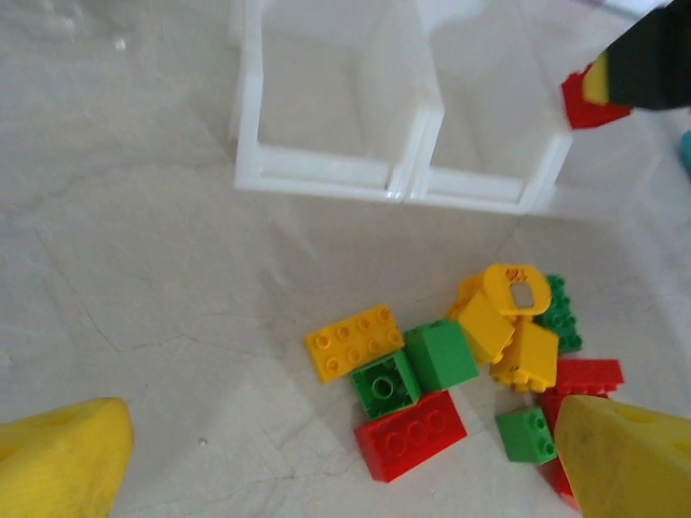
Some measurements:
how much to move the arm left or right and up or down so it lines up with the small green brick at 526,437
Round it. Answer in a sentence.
Go 5 inches right and 6 inches down.

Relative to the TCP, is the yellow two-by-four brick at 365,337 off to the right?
Yes.

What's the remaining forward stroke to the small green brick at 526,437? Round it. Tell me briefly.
The small green brick at 526,437: 5 inches.

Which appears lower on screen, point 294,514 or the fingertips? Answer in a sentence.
Point 294,514 is lower in the picture.

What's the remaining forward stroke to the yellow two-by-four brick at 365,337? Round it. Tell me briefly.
Something like 6 inches.

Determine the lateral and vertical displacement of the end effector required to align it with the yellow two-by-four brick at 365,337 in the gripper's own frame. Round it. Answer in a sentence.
The gripper should go 1 inch right and 4 inches down.

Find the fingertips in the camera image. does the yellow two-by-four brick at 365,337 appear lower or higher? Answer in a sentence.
In the camera image, the yellow two-by-four brick at 365,337 appears higher than the fingertips.

